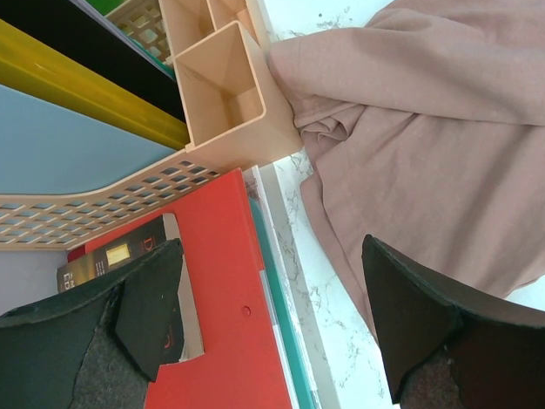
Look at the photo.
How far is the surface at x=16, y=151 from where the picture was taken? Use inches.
8.1 inches.

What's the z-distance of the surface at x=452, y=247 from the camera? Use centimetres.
25.8 centimetres.

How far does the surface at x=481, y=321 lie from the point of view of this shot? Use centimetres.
6.4 centimetres.

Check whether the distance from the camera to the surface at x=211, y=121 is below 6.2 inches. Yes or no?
No.

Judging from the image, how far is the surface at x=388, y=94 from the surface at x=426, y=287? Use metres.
0.231 metres.

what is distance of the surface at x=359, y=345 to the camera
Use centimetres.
27.8 centimetres.

